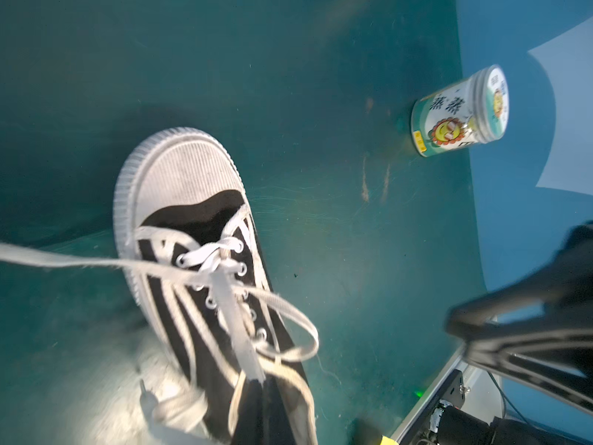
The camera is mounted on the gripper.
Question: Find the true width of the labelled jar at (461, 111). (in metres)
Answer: 0.077

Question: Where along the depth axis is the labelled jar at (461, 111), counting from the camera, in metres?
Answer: 0.309

